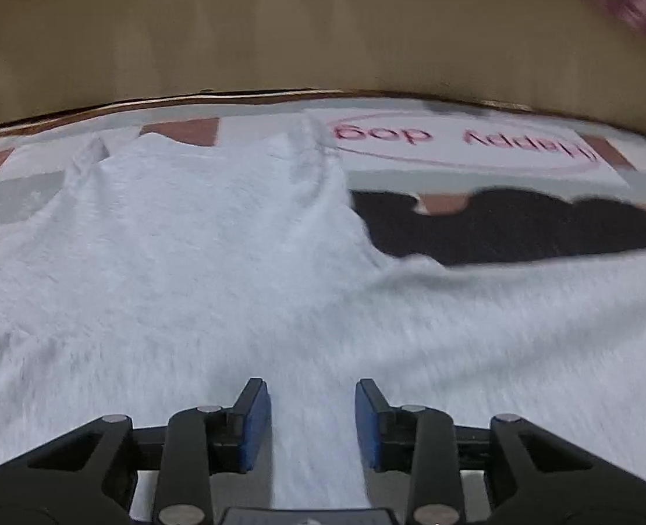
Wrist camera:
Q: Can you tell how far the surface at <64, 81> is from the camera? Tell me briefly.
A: Its depth is about 364 mm.
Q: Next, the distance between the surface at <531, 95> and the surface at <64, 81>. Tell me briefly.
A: ~503 mm
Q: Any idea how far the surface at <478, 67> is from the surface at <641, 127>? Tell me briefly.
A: Roughly 268 mm in a straight line.
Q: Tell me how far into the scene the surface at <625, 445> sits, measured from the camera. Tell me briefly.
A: 139 mm, roughly.
